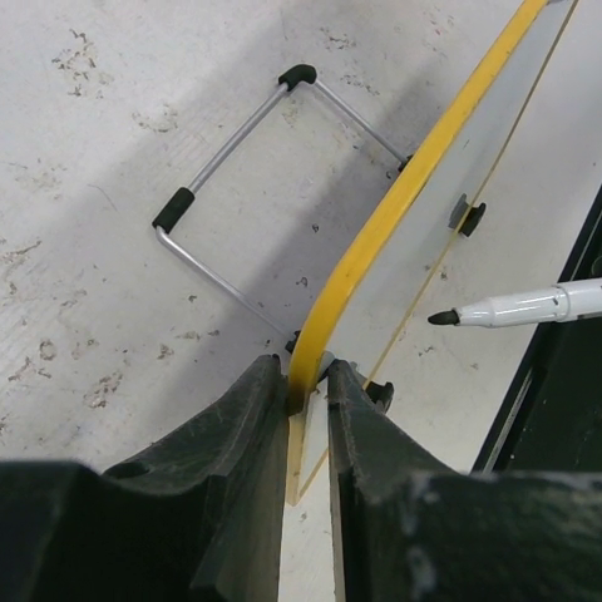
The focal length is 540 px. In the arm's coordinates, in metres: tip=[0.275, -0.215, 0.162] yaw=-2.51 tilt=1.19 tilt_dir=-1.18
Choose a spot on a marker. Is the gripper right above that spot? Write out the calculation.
Marker: at (593, 297)
Where the gripper would land: (160, 398)
Gap right in the picture ≈ 0.051 m
Gap up in the picture ≈ 0.016 m
Picture right, in the arm's axes = (cos(yaw), sin(yaw)) = (cos(-2.51), sin(-2.51)) = (-0.807, -0.590)
Picture up, in the arm's axes = (-sin(yaw), cos(yaw)) = (0.590, -0.807)
Move = gap right × picture right + gap up × picture up = 0.051 × (-0.807, -0.590) + 0.016 × (0.590, -0.807) = (-0.032, -0.043) m
Target = tip + move = (0.275, -0.215) + (-0.032, -0.043) = (0.243, -0.258) m
Length of the move = √((-0.032)² + (-0.043)²) = 0.054 m
Lined up (within 0.02 m)? 0.054 ≥ 0.02, so no
